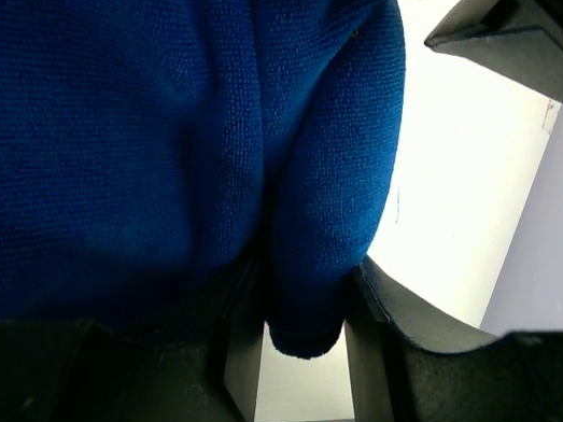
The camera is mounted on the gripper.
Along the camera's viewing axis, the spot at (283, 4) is 9.8 cm out.
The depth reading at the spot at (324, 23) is 10.1 cm.
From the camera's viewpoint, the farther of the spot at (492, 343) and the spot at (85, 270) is the spot at (85, 270).
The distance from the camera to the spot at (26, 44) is 8.6 cm.
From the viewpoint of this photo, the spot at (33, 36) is 8.6 cm away.
